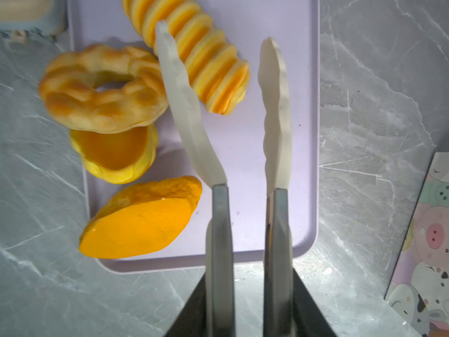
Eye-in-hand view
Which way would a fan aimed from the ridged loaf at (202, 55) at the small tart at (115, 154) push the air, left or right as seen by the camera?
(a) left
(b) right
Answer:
(a) left
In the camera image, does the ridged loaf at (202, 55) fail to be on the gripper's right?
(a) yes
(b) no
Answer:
(a) yes
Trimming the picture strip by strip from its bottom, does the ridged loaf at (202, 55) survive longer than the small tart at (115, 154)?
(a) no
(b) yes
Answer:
(b) yes
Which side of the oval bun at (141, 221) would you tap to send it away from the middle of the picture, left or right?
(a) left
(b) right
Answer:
(b) right
